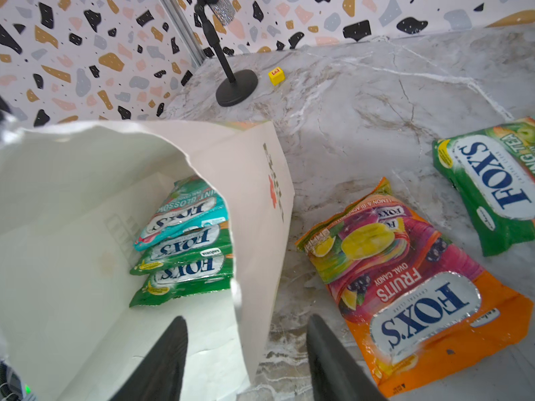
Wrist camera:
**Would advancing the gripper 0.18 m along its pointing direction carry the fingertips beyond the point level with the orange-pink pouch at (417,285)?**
yes

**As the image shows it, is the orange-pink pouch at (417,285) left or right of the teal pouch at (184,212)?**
right

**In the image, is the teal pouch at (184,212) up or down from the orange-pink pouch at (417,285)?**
up

